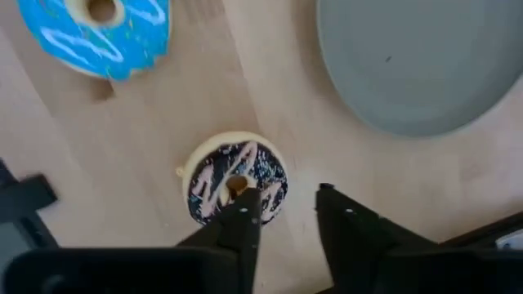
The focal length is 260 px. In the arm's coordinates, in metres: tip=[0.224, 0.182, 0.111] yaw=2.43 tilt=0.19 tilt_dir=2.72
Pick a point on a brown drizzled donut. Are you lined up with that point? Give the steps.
Brown drizzled donut: at (236, 184)
Where the gripper would land: (249, 126)
Gap right in the picture ≈ -0.014 m
Gap up in the picture ≈ -0.045 m
Picture right, in the arm's axes = (cos(yaw), sin(yaw)) = (cos(2.43), sin(2.43)) = (-0.757, 0.653)
Picture up, in the arm's axes = (-sin(yaw), cos(yaw)) = (-0.653, -0.757)
Move = gap right × picture right + gap up × picture up = -0.014 × (-0.757, 0.653) + (-0.045) × (-0.653, -0.757) = (0.040, 0.025) m
New position = tip + move = (0.224, 0.182) + (0.040, 0.025) = (0.264, 0.207) m
Distance to move = √(0.040² + 0.025²) = 0.047 m
Lined up (within 0.02 m)? 0.047 ≥ 0.02, so no
